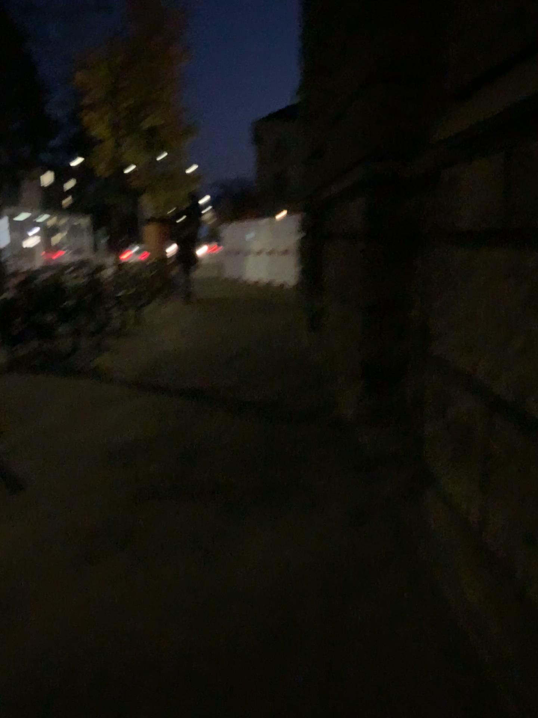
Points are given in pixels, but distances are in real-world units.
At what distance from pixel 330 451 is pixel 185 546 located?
135 cm

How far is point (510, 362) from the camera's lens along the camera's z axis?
185 cm

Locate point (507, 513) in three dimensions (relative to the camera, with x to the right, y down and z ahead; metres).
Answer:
(0.75, 0.51, 1.88)

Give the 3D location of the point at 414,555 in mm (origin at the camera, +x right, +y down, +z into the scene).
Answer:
(617, 857, 2523)

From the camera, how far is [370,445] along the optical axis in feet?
12.4

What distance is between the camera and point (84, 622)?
2.14m

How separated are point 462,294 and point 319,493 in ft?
4.65

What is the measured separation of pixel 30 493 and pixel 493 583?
238 centimetres

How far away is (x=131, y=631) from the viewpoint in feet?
6.86

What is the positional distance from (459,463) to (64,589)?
1607mm

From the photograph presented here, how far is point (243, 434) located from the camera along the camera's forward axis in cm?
414

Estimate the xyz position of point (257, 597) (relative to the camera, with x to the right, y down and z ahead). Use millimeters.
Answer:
(-38, 930, 2271)

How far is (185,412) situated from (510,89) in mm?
3414

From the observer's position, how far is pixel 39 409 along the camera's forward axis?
193 inches

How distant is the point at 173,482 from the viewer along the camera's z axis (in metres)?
3.36

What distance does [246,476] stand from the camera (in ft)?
11.2

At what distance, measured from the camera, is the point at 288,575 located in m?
2.42
